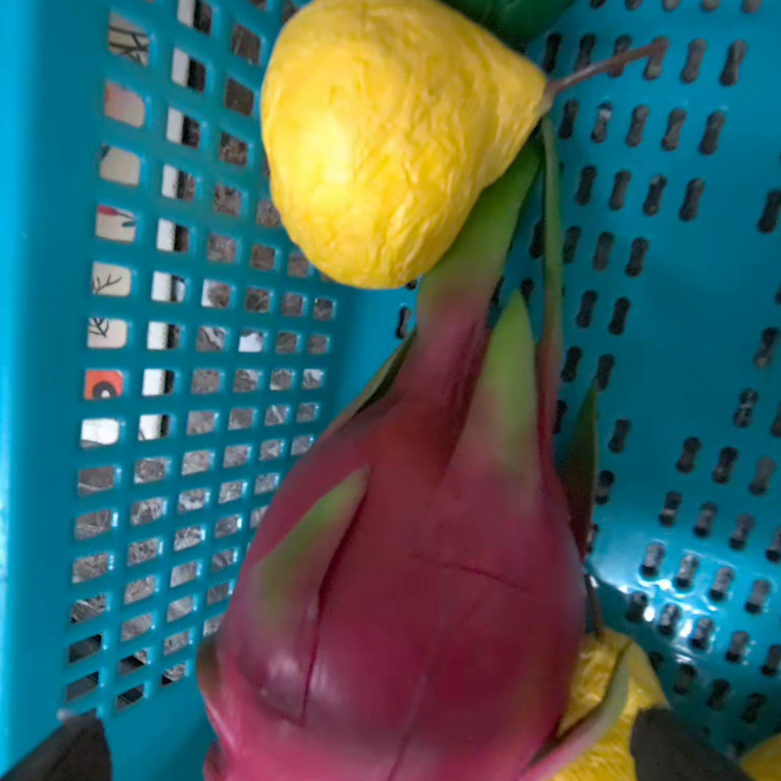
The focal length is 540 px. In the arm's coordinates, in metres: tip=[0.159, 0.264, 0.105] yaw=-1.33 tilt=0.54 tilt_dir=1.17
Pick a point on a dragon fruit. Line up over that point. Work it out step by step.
Dragon fruit: at (403, 605)
Where the gripper would land: (366, 741)
Gap right in the picture ≈ 0.003 m
Gap up in the picture ≈ 0.019 m
Picture right, in the arm's axes = (cos(yaw), sin(yaw)) = (cos(-1.33), sin(-1.33)) = (0.238, -0.971)
Picture up, in the arm's axes = (-sin(yaw), cos(yaw)) = (0.971, 0.238)
Move = gap right · picture right + gap up · picture up = 0.003 · (0.238, -0.971) + 0.019 · (0.971, 0.238) = (0.019, 0.002) m
Goal = tip + move = (0.159, 0.264) + (0.019, 0.002) = (0.178, 0.266) m
Distance to move = √(0.019² + 0.002²) = 0.019 m
Already lined up (within 0.02 m)? 0.019 < 0.02, so yes
